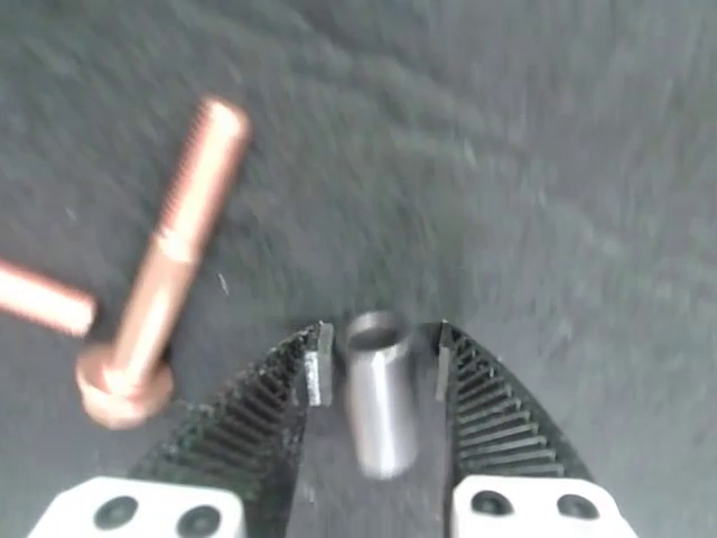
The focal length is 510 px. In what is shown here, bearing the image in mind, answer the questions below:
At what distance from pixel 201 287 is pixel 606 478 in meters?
0.125

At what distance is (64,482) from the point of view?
0.493ft

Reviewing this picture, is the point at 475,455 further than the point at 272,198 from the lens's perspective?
No

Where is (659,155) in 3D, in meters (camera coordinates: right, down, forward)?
(0.064, -0.022, 0.107)

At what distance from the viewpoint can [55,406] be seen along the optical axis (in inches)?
5.45

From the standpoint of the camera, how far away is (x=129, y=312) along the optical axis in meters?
0.124

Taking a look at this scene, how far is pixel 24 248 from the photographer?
0.119 metres

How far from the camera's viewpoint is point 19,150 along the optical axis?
11.0cm

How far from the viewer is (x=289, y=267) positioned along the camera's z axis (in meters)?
0.120

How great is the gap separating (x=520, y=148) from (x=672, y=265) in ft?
0.154

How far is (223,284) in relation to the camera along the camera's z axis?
0.122 m

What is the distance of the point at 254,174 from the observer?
0.363 feet

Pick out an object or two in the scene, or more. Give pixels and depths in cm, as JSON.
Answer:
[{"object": "dark sleeve", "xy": [378, 397], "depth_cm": 11.7}]

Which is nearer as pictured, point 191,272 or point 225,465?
point 225,465

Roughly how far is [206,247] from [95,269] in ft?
0.089

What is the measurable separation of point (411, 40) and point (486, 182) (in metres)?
0.033

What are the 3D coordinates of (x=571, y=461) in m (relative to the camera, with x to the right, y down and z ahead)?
(0.036, 0.033, 0.083)

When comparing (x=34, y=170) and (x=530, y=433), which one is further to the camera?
(x=34, y=170)
